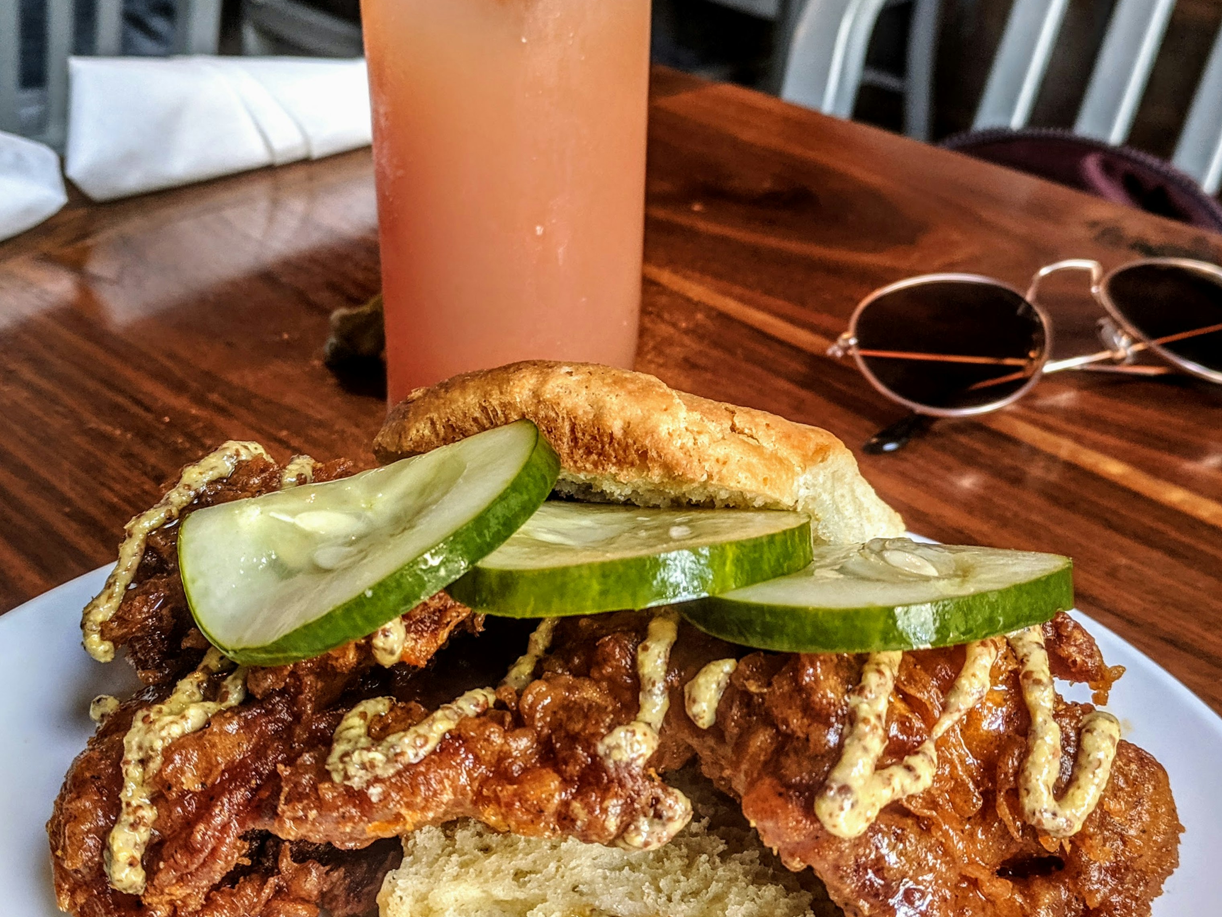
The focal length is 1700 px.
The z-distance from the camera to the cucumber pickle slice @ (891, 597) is 28.5 centimetres.
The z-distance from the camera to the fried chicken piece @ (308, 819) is 29.0 centimetres.
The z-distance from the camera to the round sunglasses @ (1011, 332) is 46.4 centimetres.
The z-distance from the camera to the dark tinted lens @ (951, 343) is 46.2 centimetres.
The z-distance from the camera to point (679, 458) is 30.7 centimetres.
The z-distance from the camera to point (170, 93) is 48.1 centimetres.
